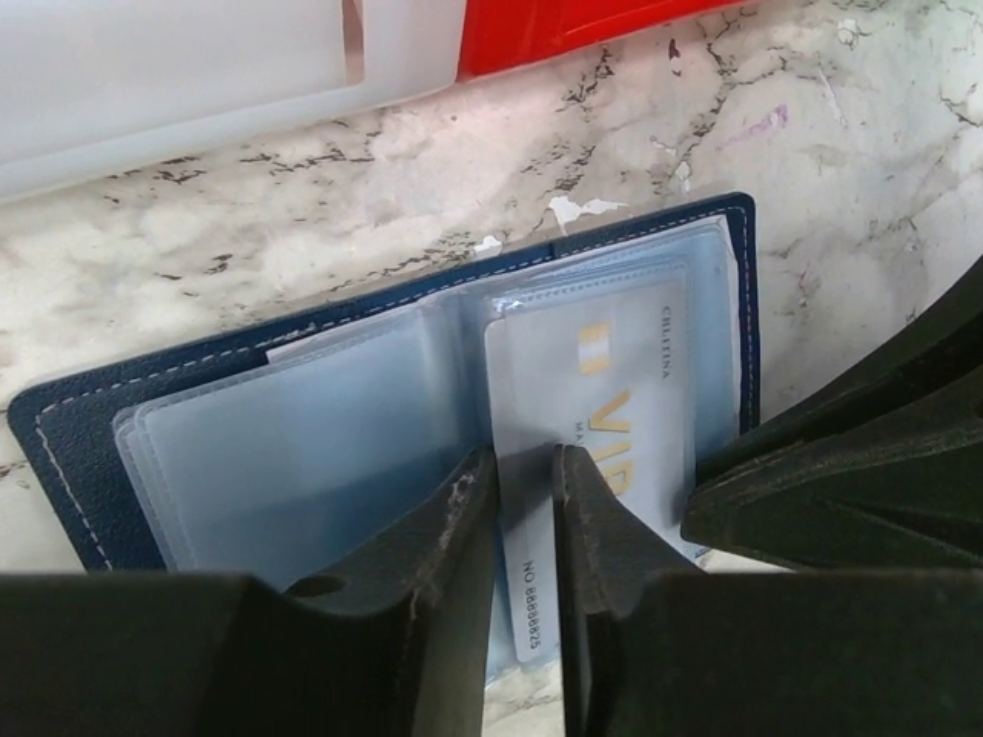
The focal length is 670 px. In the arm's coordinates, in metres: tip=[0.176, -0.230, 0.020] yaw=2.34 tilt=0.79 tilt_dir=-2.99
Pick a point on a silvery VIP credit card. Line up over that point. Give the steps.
Silvery VIP credit card: pixel (590, 376)
Spot straight below the gripper: (527, 458)
Offset right in the image: about 0.017 m
Offset up in the image: about 0.017 m
Image right, in the arm's axes = (cos(yaw), sin(yaw)) = (cos(2.34), sin(2.34)) = (-0.696, 0.718)
Image up, in the arm's axes = (-sin(yaw), cos(yaw)) = (-0.718, -0.696)
Move = offset right * image right + offset up * image up = 0.017 * (-0.696, 0.718) + 0.017 * (-0.718, -0.696) = (-0.024, 0.000) m
Goal = tip + move = (0.176, -0.230) + (-0.024, 0.000) = (0.152, -0.230) m
Length of the move = sqrt((-0.024)^2 + 0.000^2) = 0.024 m
Lined up before the move (within 0.02 m)? 0.024 >= 0.02, so no
